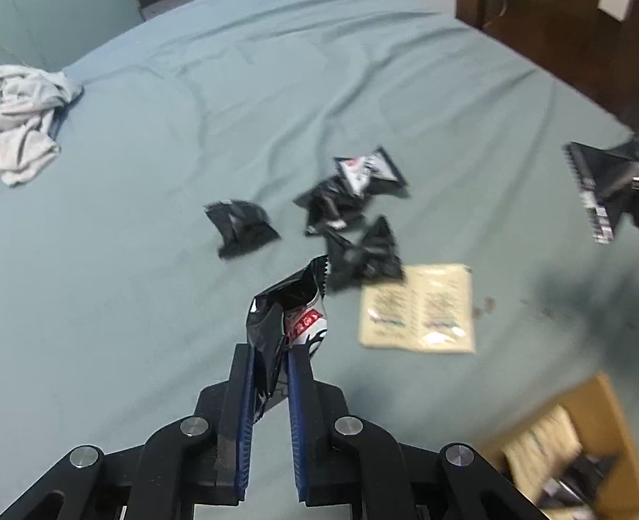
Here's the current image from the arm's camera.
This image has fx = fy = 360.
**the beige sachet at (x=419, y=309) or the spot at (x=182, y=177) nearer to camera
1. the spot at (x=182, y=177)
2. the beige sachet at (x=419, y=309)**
2

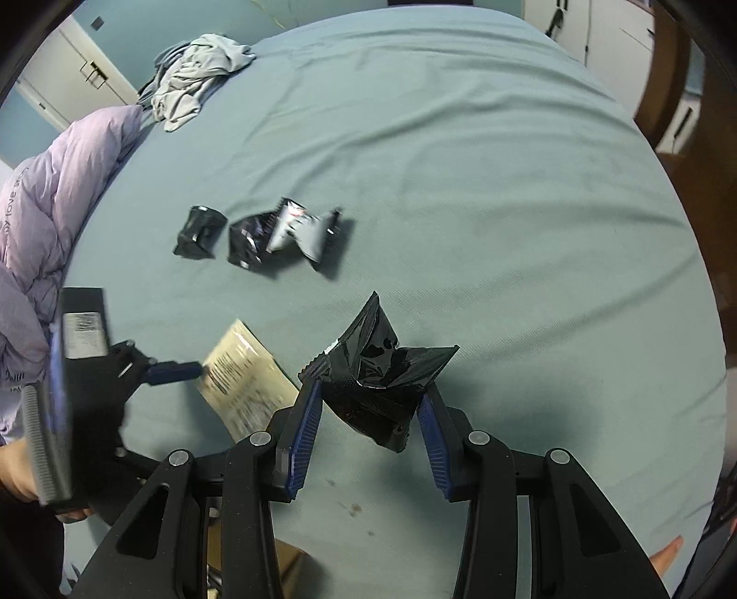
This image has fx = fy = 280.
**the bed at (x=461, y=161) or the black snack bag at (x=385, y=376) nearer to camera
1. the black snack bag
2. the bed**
1

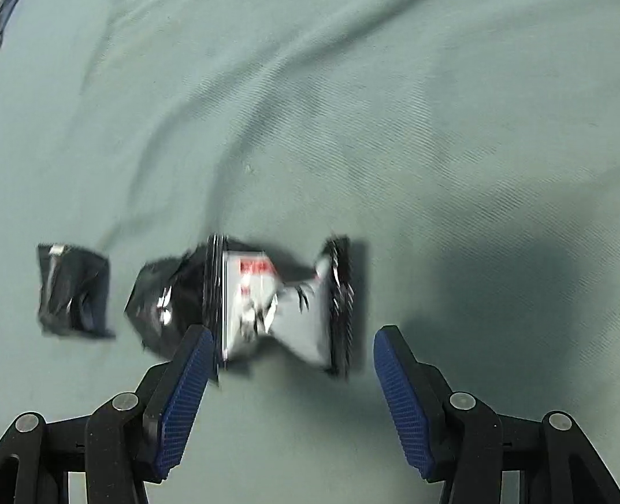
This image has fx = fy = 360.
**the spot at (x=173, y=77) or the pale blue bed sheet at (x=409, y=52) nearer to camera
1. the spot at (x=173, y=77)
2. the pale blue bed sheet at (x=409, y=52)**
2

